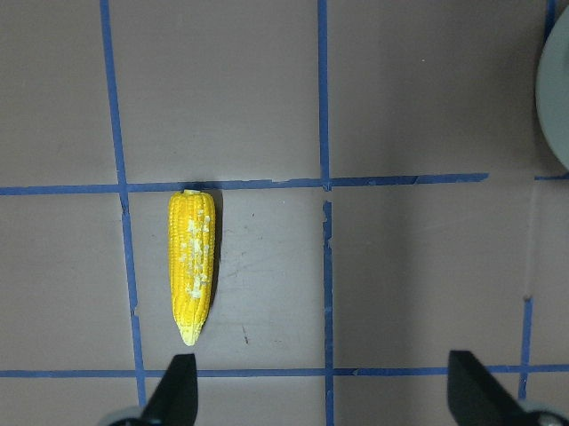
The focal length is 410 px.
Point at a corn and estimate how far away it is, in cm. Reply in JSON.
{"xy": [190, 209], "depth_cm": 44.9}
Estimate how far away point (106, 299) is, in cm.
51.3
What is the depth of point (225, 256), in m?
0.499
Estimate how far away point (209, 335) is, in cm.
51.6
